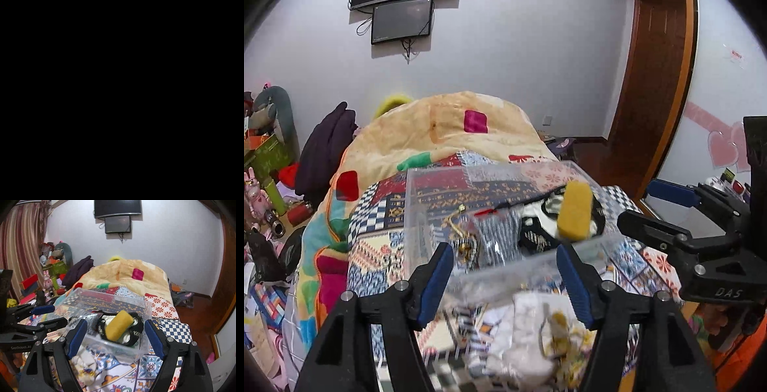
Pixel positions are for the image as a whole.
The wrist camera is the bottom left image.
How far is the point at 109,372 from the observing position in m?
0.156

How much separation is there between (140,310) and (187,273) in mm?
1576

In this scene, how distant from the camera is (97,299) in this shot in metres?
0.314

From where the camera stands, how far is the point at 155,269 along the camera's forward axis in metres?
0.671

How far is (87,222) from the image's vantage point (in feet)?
3.646

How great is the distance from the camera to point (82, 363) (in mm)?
142

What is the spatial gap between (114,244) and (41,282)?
5.009 ft

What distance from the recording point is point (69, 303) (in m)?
0.273

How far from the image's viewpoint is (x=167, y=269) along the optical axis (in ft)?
4.218

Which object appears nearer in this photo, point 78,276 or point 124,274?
point 124,274

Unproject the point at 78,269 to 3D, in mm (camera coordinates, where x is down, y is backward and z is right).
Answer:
(-271, -799, -356)

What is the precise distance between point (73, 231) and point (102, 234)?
23.71 inches

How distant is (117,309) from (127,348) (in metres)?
0.170

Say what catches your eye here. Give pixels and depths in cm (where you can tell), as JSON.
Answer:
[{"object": "clear plastic box", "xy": [112, 349]}, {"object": "beige blanket", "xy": [125, 276], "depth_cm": 65.3}, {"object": "black-and-white garment", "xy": [136, 331], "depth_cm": 18.1}, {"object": "yellow sponge", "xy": [118, 325], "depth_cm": 17.0}]

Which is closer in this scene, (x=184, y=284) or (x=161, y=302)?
(x=161, y=302)

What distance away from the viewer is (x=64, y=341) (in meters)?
0.068

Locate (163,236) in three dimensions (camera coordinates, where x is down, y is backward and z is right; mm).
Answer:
(-923, -1005, 727)

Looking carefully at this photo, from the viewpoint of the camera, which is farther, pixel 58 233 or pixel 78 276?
pixel 58 233
